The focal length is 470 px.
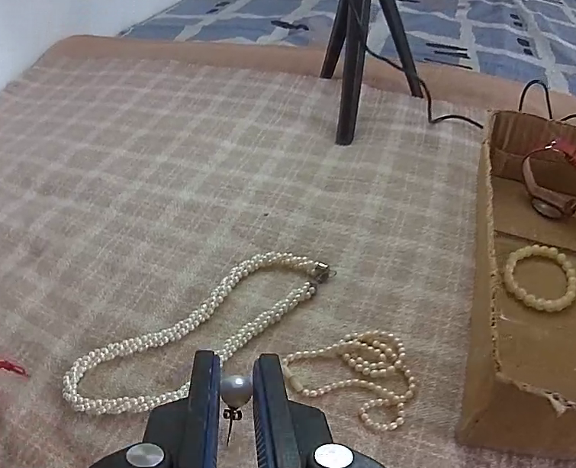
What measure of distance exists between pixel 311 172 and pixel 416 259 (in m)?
0.120

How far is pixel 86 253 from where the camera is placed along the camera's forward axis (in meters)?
0.319

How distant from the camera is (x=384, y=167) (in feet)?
1.269

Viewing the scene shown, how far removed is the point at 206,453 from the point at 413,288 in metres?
0.233

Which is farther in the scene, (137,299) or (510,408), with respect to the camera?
(137,299)

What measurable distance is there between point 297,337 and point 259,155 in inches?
7.50

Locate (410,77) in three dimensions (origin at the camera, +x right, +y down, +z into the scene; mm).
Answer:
(134, -166, 475)

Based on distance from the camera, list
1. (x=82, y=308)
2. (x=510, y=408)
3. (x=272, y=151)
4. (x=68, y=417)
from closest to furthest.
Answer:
1. (x=510, y=408)
2. (x=68, y=417)
3. (x=82, y=308)
4. (x=272, y=151)

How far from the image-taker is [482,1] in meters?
0.887

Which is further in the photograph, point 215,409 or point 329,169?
point 329,169

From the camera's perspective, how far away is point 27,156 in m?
0.418

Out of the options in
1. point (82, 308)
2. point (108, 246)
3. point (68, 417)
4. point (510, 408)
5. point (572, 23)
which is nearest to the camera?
point (510, 408)

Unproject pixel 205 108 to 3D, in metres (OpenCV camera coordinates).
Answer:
(-0.084, -0.131, 0.473)

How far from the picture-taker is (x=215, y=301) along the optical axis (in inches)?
11.02

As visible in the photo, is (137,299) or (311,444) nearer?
(311,444)

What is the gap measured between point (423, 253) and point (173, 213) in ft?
0.607

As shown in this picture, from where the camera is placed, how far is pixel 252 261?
0.305 meters

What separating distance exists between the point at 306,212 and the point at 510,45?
0.582m

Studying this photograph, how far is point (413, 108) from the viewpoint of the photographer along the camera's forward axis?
1.522ft

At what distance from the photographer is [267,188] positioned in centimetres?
36.8

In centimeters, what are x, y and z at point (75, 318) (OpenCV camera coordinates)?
(-13.5, 5.5, 27.7)

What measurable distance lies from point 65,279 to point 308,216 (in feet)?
0.592

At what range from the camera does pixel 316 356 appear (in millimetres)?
257
